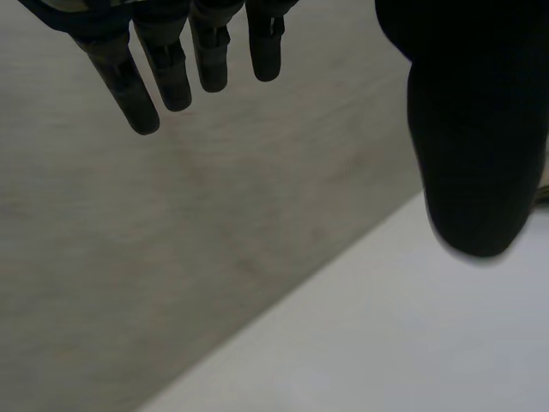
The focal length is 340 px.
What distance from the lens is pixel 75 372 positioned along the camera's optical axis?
547 millimetres

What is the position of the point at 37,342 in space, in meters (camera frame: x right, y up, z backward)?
(-0.376, -0.212, -0.526)

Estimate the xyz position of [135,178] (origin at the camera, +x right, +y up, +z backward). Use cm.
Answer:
(-25.2, 5.4, -60.4)

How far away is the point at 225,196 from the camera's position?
0.68 metres

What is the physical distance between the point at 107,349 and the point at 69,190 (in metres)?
0.28

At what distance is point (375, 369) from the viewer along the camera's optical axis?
1.307 ft

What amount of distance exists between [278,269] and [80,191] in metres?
0.40

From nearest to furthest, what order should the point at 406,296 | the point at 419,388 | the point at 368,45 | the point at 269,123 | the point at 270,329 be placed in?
the point at 419,388
the point at 406,296
the point at 270,329
the point at 269,123
the point at 368,45

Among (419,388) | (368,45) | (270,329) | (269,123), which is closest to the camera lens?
(419,388)

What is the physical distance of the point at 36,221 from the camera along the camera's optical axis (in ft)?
1.75

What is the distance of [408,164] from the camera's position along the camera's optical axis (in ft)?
2.99

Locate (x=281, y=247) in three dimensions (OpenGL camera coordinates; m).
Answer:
(0.014, -0.083, -0.727)

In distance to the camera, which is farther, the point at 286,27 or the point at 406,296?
the point at 286,27

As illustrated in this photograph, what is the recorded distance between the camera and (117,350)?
0.57 meters

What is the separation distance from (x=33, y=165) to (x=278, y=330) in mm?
491

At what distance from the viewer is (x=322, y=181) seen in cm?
78.3

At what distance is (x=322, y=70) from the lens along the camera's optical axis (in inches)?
31.59

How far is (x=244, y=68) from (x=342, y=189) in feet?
1.15

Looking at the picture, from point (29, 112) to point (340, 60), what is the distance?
0.66 m

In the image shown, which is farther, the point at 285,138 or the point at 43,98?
the point at 285,138

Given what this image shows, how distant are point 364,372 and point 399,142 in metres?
0.66

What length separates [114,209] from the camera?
0.59 metres

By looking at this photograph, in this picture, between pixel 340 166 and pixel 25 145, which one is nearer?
pixel 25 145
